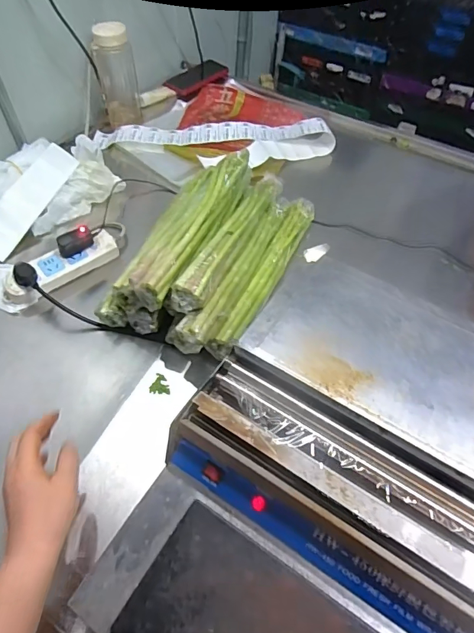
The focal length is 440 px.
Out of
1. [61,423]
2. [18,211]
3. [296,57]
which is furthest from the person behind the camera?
[296,57]

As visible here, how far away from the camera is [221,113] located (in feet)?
3.393

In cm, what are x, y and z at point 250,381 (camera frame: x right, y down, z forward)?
(1.4, 6.4, 42.8)

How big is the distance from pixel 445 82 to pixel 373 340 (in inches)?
47.65

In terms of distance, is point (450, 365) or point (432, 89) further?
point (432, 89)

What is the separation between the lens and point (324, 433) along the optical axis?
399 mm

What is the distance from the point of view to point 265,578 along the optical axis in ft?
1.238

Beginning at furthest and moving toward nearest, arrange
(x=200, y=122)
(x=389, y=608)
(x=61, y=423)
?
1. (x=200, y=122)
2. (x=61, y=423)
3. (x=389, y=608)

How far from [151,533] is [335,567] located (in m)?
0.171

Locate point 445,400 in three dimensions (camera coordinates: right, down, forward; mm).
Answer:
(199, 80, 418)

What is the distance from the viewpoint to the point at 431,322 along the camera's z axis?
46.8cm

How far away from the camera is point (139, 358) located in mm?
667

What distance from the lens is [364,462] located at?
0.385 m

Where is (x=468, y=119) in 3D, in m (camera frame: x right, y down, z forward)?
(0.704, -0.598, 1.328)

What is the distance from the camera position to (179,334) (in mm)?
571

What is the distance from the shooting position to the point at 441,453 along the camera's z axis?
1.276ft

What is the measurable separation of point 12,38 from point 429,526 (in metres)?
0.979

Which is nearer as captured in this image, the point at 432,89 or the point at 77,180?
the point at 77,180

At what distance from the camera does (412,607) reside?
36.1 cm

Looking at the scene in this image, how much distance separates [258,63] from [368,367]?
4.633 feet

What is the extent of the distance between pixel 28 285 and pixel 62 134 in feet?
1.511

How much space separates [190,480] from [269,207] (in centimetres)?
50.2

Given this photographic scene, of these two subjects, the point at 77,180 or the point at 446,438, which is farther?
the point at 77,180
